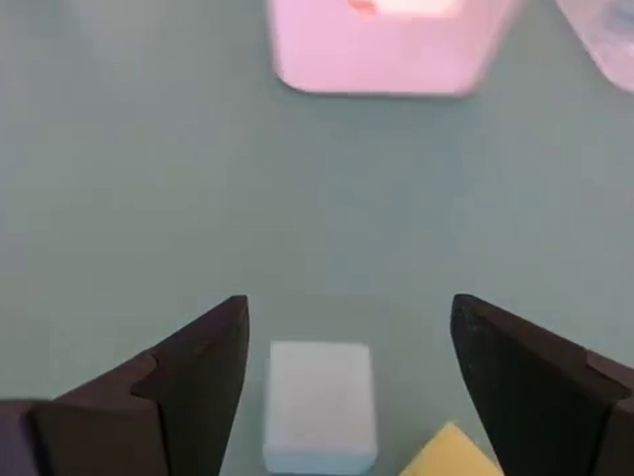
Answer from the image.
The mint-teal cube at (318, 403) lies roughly 0.032 metres from the fingertips.
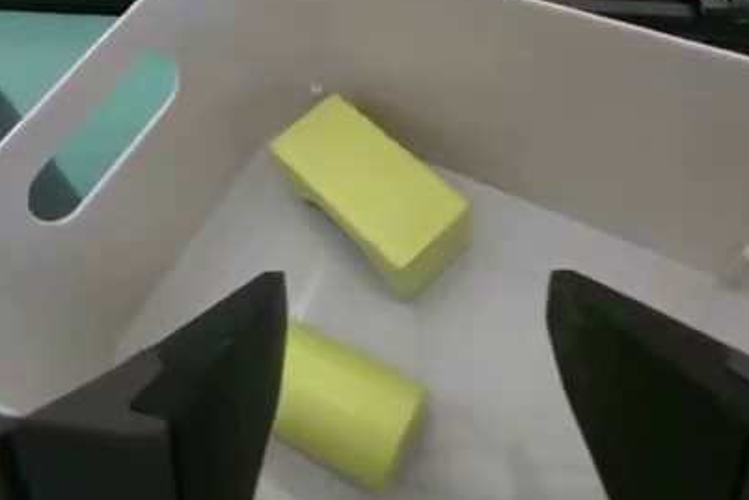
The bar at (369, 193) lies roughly 0.070 metres from the fingertips.
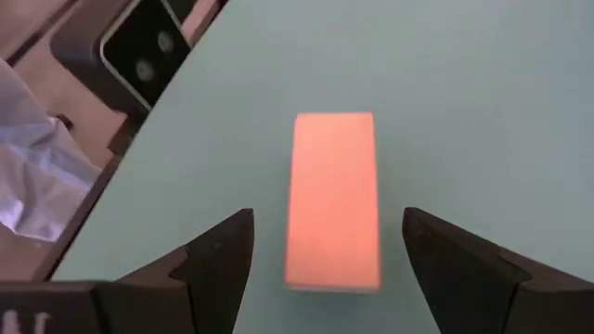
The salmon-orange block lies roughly 0.010 metres from the fingertips.
